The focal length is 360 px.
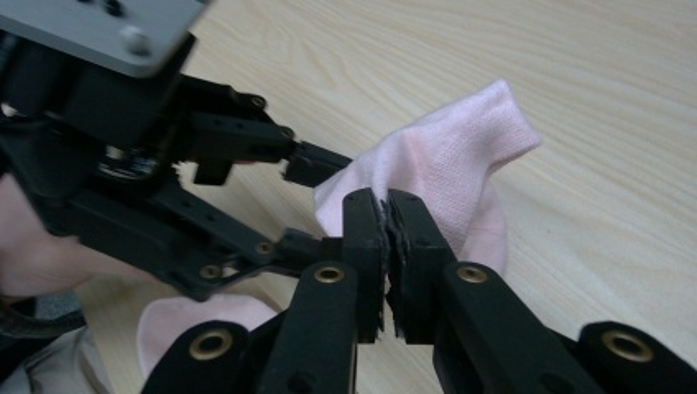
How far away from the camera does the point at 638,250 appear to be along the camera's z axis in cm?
18.6

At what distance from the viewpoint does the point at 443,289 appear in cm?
7.1

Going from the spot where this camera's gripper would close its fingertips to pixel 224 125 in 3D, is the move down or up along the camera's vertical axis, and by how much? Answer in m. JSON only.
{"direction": "up", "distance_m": 0.038}

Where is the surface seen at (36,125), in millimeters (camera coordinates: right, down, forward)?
(-85, -19, 97)

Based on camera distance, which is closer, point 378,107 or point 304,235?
point 304,235

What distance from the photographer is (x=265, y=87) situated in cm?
30.5

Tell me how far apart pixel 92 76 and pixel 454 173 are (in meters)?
0.111

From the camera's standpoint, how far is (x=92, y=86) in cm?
10.1

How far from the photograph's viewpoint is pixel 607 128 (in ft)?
0.728

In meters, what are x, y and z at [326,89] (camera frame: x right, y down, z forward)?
(-0.017, -0.087, 0.288)

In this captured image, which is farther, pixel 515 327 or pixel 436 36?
pixel 436 36

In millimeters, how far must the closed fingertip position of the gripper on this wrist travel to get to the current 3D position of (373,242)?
34

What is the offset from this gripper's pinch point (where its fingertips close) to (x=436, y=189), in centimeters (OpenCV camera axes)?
(2.0, -0.9, 0.5)

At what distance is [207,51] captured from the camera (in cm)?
34.9

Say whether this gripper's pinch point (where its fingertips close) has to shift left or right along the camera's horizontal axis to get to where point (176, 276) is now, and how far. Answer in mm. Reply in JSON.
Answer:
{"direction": "left", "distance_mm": 70}

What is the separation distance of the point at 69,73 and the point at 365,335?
10.6 cm

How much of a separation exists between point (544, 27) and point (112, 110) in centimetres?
29.6

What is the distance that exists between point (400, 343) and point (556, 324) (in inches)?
3.10

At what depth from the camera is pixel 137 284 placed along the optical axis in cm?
23.6

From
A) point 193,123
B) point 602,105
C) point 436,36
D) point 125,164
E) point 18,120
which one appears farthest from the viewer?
point 436,36

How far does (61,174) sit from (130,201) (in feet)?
0.075

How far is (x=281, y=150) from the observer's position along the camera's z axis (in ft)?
0.582

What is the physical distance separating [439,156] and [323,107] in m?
0.180

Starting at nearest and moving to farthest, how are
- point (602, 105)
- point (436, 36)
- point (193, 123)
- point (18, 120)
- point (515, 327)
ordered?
point (515, 327)
point (18, 120)
point (193, 123)
point (602, 105)
point (436, 36)

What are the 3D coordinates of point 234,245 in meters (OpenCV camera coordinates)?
(-0.043, 0.018, 0.134)

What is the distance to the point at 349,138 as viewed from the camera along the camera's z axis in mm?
260
